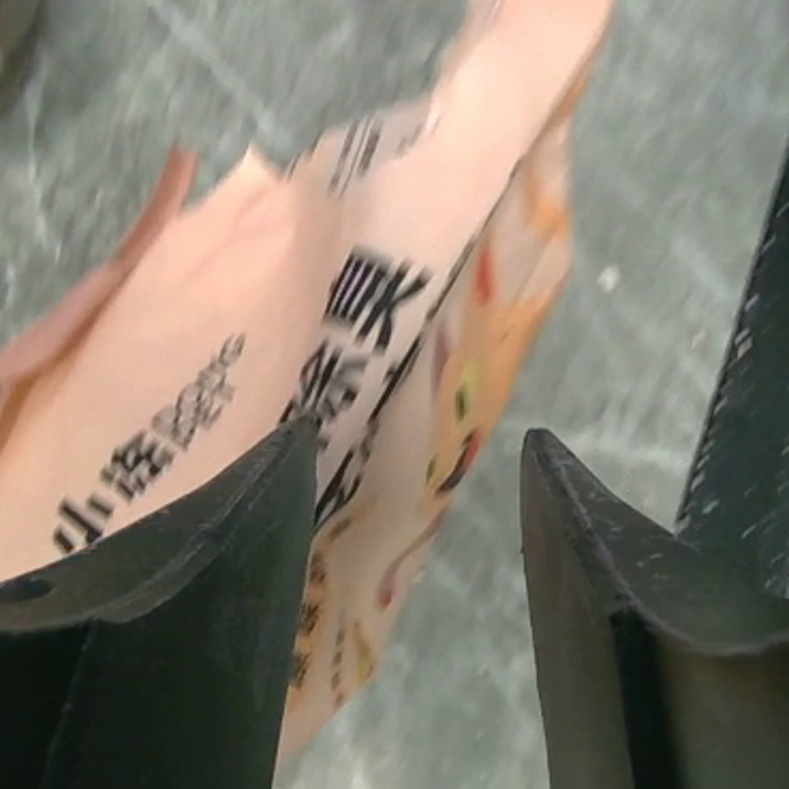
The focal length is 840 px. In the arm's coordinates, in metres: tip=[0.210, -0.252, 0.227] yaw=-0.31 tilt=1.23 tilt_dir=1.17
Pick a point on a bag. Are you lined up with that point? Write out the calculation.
Bag: pixel (366, 287)
Where the gripper would land, going straight down: (362, 499)
Offset right in the image ~ -0.005 m
Offset up in the image ~ 0.047 m
Image right, in the arm's axes = (cos(yaw), sin(yaw)) = (cos(-0.31), sin(-0.31)) = (0.952, -0.305)
Image up, in the arm's axes = (-sin(yaw), cos(yaw)) = (0.305, 0.952)
Move = offset right * image right + offset up * image up = -0.005 * (0.952, -0.305) + 0.047 * (0.305, 0.952) = (0.010, 0.046) m
Target = tip + move = (0.210, -0.252) + (0.010, 0.046) = (0.220, -0.206) m
Distance to move = sqrt(0.010**2 + 0.046**2) = 0.047 m
Lined up (within 0.02 m)? 0.047 >= 0.02, so no
